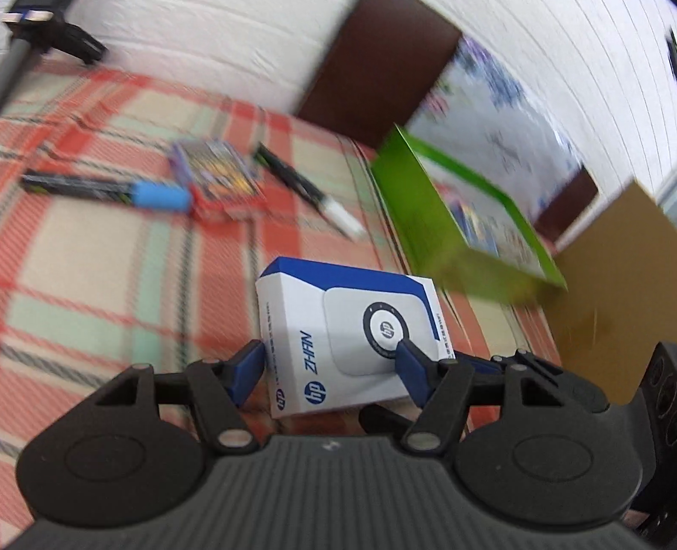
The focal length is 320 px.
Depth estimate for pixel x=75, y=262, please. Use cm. Roughly 14.3 cm.
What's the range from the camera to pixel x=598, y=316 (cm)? Around 35.3 cm.
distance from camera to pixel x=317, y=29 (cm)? Approximately 34.2 cm.
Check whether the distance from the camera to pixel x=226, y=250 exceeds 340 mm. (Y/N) N
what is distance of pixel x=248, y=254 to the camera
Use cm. Estimated at 22.3 cm.
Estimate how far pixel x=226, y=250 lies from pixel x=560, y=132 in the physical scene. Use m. That's roughly 0.706 m.
